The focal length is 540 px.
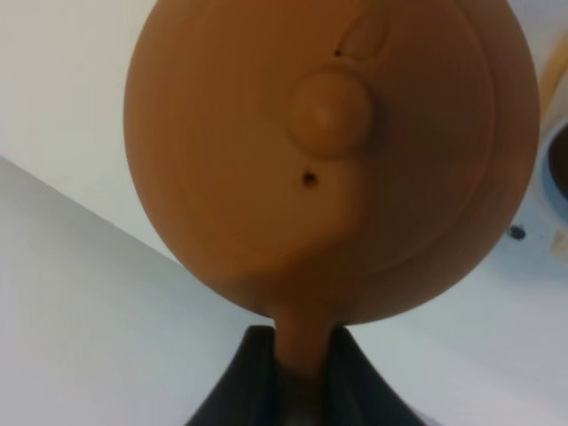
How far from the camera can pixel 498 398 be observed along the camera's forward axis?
31.1cm

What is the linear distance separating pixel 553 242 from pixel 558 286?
0.027m

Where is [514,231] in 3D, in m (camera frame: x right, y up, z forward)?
(0.092, -0.008, 0.218)

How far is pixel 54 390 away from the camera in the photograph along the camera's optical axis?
1.221ft

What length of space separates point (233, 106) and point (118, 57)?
209mm

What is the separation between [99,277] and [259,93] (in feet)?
1.201

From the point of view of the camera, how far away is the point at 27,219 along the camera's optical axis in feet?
1.400

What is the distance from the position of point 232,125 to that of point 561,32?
4.64 inches

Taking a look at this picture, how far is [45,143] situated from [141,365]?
0.568 ft

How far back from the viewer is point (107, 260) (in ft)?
1.406

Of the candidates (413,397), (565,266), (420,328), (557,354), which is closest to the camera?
(565,266)

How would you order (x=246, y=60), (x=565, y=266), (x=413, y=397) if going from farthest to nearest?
(x=413, y=397) → (x=565, y=266) → (x=246, y=60)

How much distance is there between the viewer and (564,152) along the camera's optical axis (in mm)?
183

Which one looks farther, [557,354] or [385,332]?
[385,332]

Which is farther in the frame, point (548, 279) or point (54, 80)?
point (54, 80)

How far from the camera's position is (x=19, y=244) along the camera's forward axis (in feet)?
1.364

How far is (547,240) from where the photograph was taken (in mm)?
214

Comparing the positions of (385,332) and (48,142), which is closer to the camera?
(385,332)

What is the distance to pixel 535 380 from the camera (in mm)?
282

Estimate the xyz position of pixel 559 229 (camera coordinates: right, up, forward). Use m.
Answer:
(0.105, -0.007, 0.207)

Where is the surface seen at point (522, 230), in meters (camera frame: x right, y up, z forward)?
(0.094, -0.007, 0.215)

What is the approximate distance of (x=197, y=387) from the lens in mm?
396
